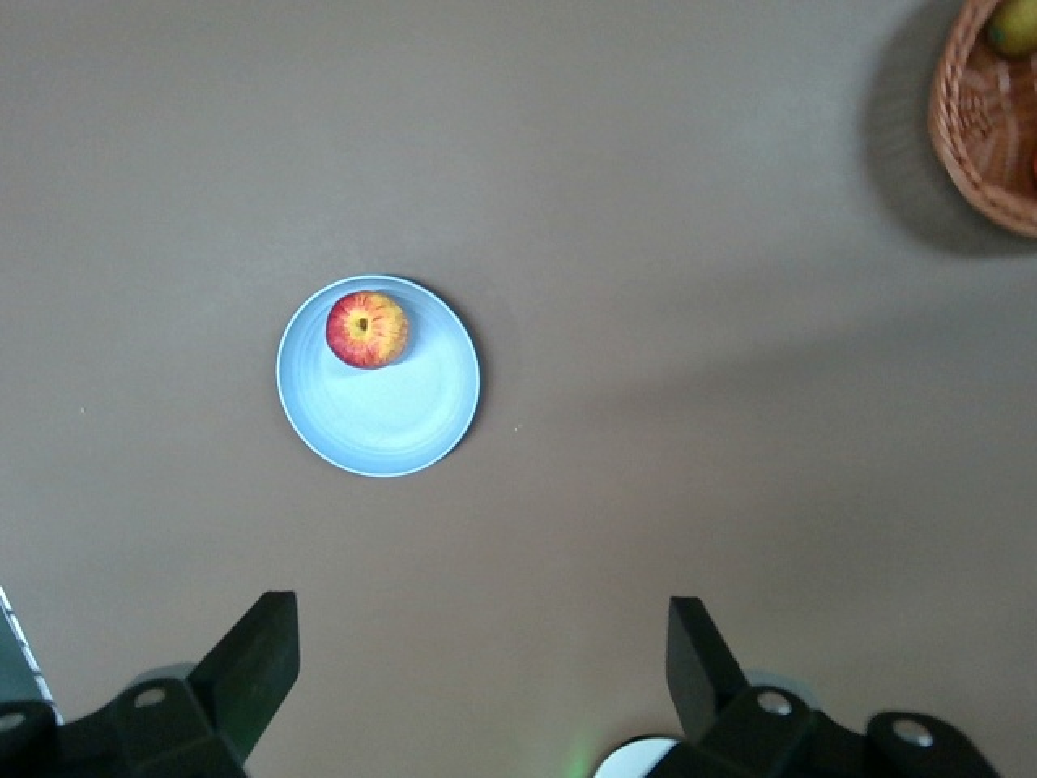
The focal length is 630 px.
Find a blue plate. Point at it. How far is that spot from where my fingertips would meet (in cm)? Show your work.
Where the fingertips would meet: at (484, 633), depth ~ 16.4 cm
Blue plate: at (391, 420), depth ~ 63.5 cm
Ahead = object depth - fingertip depth = 63.5 - 16.4 = 47.1 cm
Right of the fingertips ~ -12.3 cm
Down from the fingertips ~ -3.7 cm
Distance = sqrt(ahead**2 + right**2 + down**2) = sqrt(47.1**2 + (-12.3)**2 + (-3.7)**2) = 48.8 cm
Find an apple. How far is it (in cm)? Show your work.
Position in the image: (368, 324)
Opposite edges: (326, 329), (407, 329)
Size in pixels = 407 - 326 = 81 px
True size ~ 7.2 cm
Distance = focal length * true size / size in pixels = 630 * 7.2 / 81 = 56.0 cm
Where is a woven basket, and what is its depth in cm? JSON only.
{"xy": [984, 93], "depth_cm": 53.9}
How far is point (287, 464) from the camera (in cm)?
65.4
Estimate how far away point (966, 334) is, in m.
0.61
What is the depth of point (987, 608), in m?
0.67
